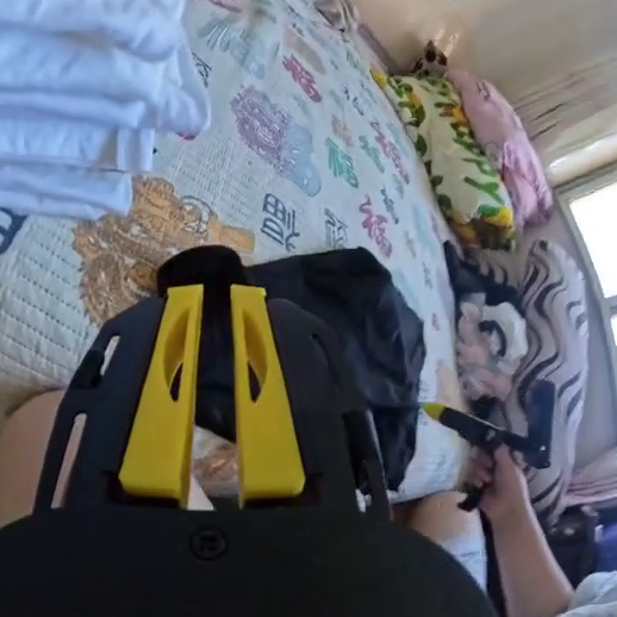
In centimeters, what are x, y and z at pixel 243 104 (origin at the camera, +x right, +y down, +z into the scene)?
(-8.3, -30.6, 43.6)

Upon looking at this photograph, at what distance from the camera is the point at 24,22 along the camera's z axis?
80 mm

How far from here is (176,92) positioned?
0.593 ft

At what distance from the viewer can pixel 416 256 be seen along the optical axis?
0.832 m

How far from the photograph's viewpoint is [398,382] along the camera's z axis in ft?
1.753

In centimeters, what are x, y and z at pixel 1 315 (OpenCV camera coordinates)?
(-19.5, 0.9, 15.4)

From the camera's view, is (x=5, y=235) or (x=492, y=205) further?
(x=492, y=205)

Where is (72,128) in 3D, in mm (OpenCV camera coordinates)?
(-147, -118, 157)

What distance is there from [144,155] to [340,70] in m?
0.989

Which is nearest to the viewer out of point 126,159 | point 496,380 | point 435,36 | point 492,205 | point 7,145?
point 7,145

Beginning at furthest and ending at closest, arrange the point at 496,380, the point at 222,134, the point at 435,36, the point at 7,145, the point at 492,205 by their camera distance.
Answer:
the point at 435,36
the point at 492,205
the point at 496,380
the point at 222,134
the point at 7,145

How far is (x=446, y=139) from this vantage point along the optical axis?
54.00 inches

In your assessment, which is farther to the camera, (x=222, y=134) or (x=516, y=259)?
(x=516, y=259)

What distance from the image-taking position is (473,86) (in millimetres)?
1476

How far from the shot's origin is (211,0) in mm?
468

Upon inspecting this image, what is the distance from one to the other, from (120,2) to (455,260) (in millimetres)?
1177

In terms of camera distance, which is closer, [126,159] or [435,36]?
[126,159]

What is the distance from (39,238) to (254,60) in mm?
525

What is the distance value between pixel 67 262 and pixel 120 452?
205 mm

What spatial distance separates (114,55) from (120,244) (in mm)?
156

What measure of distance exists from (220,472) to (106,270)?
218 millimetres

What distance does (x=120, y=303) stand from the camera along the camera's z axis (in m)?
0.230

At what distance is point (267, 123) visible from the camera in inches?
18.57
